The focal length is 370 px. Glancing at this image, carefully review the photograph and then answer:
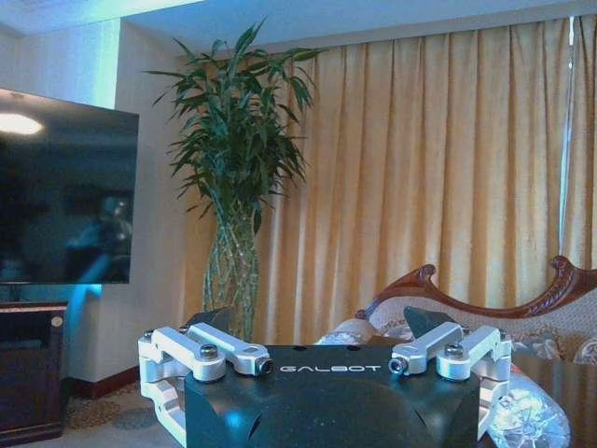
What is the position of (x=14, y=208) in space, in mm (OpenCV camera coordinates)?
(-1382, -97, 1753)

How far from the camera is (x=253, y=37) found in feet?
6.00

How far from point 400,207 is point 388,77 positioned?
2.884ft

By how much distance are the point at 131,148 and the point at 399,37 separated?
1.82 m

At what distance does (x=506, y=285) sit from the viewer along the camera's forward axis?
7.062 ft

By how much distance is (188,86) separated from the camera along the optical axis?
218.5 centimetres

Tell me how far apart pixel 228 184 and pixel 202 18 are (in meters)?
1.07

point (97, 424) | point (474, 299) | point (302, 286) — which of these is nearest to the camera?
point (97, 424)

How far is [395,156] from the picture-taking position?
7.837ft

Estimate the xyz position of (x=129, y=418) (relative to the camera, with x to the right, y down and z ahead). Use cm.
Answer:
(-90.7, 100.6, 192.2)

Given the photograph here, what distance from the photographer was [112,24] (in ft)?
7.24

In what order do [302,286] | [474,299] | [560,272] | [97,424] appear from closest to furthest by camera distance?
[560,272]
[97,424]
[474,299]
[302,286]

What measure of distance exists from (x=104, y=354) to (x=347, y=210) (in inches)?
69.07

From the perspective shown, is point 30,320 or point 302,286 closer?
point 30,320

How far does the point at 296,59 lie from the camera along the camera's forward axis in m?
2.06

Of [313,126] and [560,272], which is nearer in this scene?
[560,272]

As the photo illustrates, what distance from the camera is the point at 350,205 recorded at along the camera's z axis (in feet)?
8.10

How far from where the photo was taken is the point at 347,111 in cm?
250.8

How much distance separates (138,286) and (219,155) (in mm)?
1166

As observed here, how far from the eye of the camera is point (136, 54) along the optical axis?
2.32 metres

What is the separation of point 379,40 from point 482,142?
96.6cm

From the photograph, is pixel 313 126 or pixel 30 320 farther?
pixel 313 126

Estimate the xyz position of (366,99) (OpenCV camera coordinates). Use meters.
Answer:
(0.444, -0.873, 2.470)
